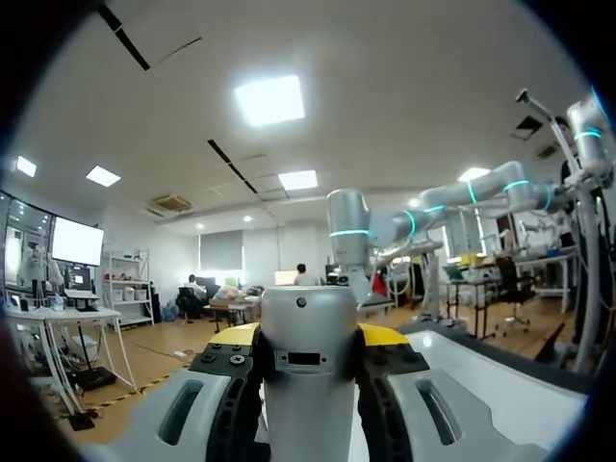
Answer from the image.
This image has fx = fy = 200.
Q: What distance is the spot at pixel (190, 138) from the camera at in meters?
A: 1.90
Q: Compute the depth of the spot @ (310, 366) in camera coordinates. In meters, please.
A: 0.08
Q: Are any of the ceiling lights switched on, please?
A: Yes, several of the ceiling lights are on.
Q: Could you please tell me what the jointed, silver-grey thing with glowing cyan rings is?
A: It is a robotic arm.
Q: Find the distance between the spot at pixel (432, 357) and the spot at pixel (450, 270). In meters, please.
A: 2.30
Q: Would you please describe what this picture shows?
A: A wide-angle view from a gripper shows a bright workspace with a wooden-looking floor, desks, shelves, a large screen, people in the background and a robotic arm on the right.
